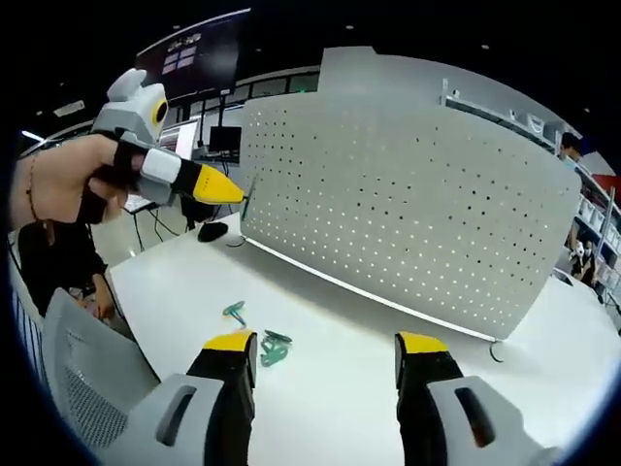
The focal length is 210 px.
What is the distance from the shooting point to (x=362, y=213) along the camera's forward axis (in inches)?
13.74

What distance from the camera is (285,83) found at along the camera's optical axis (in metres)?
3.15

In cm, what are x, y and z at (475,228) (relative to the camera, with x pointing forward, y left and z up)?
(25.5, -23.8, 1.6)

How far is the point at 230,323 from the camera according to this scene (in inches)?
11.63

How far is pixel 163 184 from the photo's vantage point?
126 millimetres

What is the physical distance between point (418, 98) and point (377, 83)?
60.0 centimetres

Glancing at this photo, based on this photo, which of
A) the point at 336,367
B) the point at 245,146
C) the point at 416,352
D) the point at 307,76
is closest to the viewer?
the point at 416,352

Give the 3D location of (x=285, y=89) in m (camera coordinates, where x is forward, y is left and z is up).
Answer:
(3.206, 0.726, 2.917)

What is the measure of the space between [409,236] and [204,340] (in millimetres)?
374

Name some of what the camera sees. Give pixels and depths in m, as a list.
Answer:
- worktop [340,340]: 0.300 m

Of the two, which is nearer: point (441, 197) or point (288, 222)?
point (441, 197)

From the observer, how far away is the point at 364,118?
0.941 ft

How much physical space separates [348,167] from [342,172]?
0.052 feet

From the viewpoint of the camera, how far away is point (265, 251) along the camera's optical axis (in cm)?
50.8

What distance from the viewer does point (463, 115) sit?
0.677 feet

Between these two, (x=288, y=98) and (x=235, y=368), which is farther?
(x=288, y=98)

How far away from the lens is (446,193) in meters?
0.26

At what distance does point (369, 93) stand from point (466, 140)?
16.8 cm
